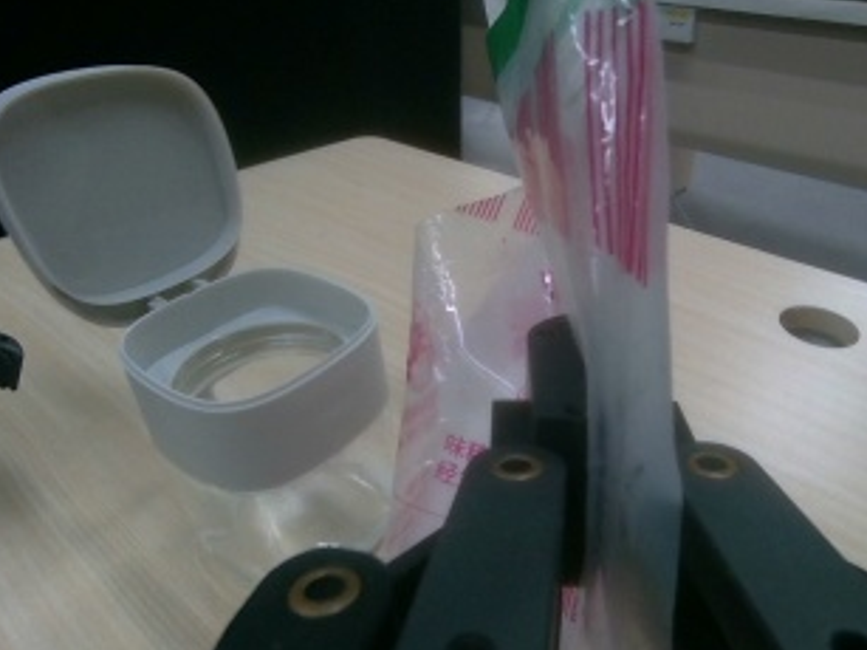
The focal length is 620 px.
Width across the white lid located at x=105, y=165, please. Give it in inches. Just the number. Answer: 3.0
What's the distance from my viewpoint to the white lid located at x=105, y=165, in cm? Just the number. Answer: 19.9
